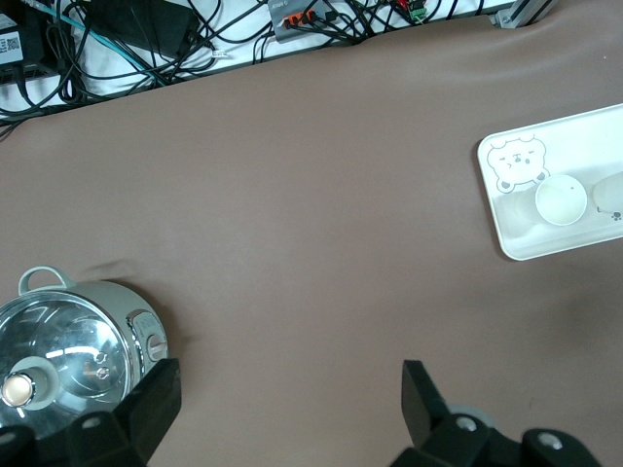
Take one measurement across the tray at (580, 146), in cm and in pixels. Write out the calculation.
True span ≈ 22.0 cm
Opposite edges: (548, 122), (577, 246)
Span in the image = √((577 - 548)² + (246 - 122)²) = 127 px
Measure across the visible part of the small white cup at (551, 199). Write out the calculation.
True span ≈ 7.3 cm
Opposite edges: (551, 176), (551, 223)
Span in the image = 223 - 176 = 47 px
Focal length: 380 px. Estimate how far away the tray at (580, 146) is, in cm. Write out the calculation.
Distance = focal length × true span / span in the image = 380 × 22.0 / 127 = 65.8 cm
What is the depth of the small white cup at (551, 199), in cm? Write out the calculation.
Distance = focal length × true span / span in the image = 380 × 7.3 / 47 = 59.0 cm
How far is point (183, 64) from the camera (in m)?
0.684
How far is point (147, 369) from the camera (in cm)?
55.3
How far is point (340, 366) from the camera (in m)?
0.646
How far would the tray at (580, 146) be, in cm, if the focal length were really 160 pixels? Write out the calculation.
Distance = focal length × true span / span in the image = 160 × 22.0 / 127 = 27.7 cm
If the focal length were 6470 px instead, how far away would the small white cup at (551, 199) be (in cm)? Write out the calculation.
Distance = focal length × true span / span in the image = 6470 × 7.3 / 47 = 1004.9 cm
